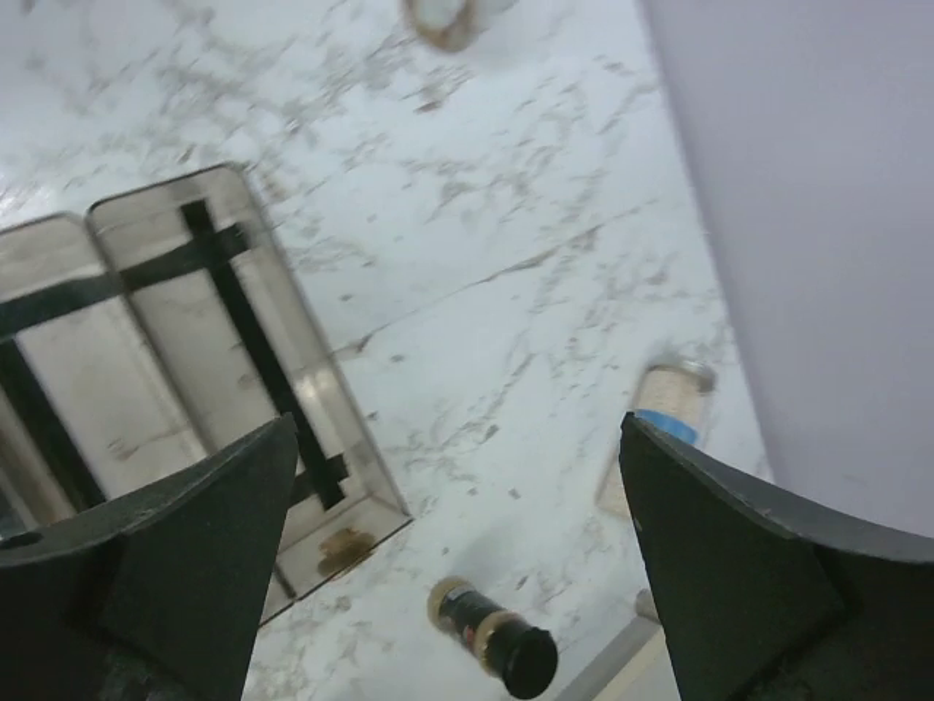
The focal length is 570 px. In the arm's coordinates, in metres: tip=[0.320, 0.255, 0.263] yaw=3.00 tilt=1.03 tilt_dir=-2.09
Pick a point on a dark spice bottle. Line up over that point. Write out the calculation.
Dark spice bottle: at (514, 650)
Where the gripper would land: (255, 403)
Offset right in the picture ≈ 0.129 m
Offset up in the picture ≈ -0.146 m
Picture right, in the arm's axes = (cos(yaw), sin(yaw)) = (cos(3.00), sin(3.00)) = (-0.990, 0.141)
Picture up, in the arm's axes = (-sin(yaw), cos(yaw)) = (-0.141, -0.990)
Move = offset right * picture right + offset up * picture up = 0.129 * (-0.990, 0.141) + (-0.146) * (-0.141, -0.990) = (-0.107, 0.163) m
New position = tip + move = (0.320, 0.255) + (-0.107, 0.163) = (0.213, 0.418) m
Length of the move = sqrt((-0.107)^2 + 0.163^2) = 0.195 m
Lined up already (within 0.02 m)? 0.195 >= 0.02, so no
